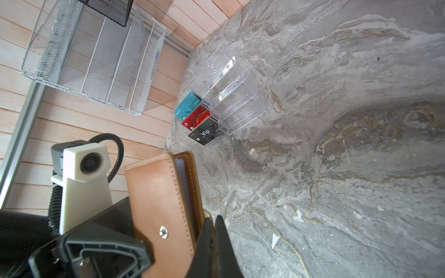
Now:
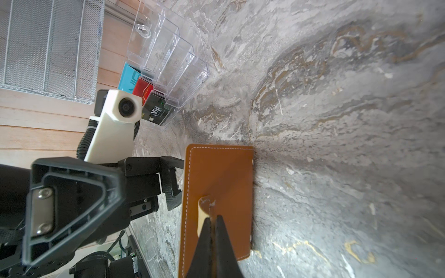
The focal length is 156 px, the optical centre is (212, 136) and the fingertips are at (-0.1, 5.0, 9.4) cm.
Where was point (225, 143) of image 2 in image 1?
[282, 177]
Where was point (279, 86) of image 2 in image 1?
[346, 138]
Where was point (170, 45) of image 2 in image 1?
[232, 83]
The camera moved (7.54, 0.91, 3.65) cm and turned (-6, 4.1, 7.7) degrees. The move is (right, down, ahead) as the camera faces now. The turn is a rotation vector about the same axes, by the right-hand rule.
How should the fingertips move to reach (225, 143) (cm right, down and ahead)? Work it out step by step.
In image 1: (282, 177)
Lens distortion: small
Corrected for the turn = (282, 177) rotated by (6, -4.1, -7.7) degrees = (271, 151)
Shift in x = 271 - 225 = 46 px
Pixels from centre = 271 - 212 = 59 px
Depth = (focal length * move right - pixels from centre * move ahead) / shift = (156 * 7.54 - 59 * 3.65) / 46 = (1176.24 - 215.35) / 46 = 960.89 / 46 = 20.9 cm
Right of the camera: about 1.9 cm
Down from the camera: about 0.9 cm
Offset = (right, down, depth) - fingertips = (1.9, 0.9, 20.9) - (-0.1, 5.0, 9.4) = (2.0, -4.1, 11.5) cm
Would the fingertips close on that exact spot? no
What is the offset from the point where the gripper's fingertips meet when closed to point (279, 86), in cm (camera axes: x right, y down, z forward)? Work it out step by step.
In image 1: (346, 138)
Lens distortion: small
Corrected for the turn = (346, 138) rotated by (6, -4.1, -7.7) degrees = (327, 106)
Shift in x = 327 - 279 = 48 px
Pixels from centre = 327 - 212 = 115 px
Depth = (focal length * move right - pixels from centre * move ahead) / shift = (156 * 7.54 - 115 * 3.65) / 48 = (1176.24 - 419.75) / 48 = 756.49 / 48 = 15.8 cm
Right of the camera: about 6.9 cm
Down from the camera: about -4.7 cm
Offset = (right, down, depth) - fingertips = (6.9, -4.7, 15.8) - (-0.1, 5.0, 9.4) = (7.0, -9.7, 6.4) cm
Would the fingertips close on that exact spot? no
